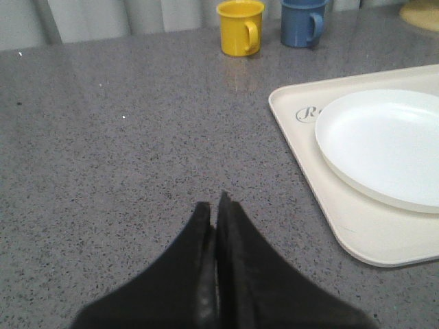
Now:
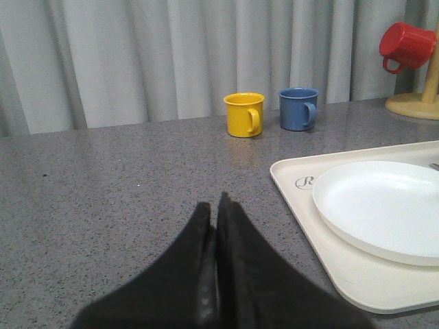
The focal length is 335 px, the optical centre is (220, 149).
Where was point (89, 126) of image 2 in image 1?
[64, 40]
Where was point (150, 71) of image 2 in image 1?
out of view
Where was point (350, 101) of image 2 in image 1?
[360, 9]
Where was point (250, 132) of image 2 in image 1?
[246, 50]
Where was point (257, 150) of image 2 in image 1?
[254, 73]
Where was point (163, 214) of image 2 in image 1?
[152, 153]
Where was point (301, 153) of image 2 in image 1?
[303, 77]
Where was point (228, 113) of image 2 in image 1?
[221, 27]
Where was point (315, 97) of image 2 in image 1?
[323, 7]
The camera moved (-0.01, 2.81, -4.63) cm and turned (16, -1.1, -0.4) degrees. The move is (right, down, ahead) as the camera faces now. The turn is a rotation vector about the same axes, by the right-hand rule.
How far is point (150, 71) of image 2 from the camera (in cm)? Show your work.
In image 1: out of view, so can't triangulate
Estimated depth ≈ 71.7 cm
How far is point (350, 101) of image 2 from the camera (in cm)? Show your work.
In image 1: (360, 9)
Lens distortion: small
Without the rotation = (360, 9) rotated by (-16, 1.1, 0.4) degrees = (358, 110)
Parallax in y = 110 - 101 = 9 px, too small to triangulate
Estimated depth ≈ 79.2 cm
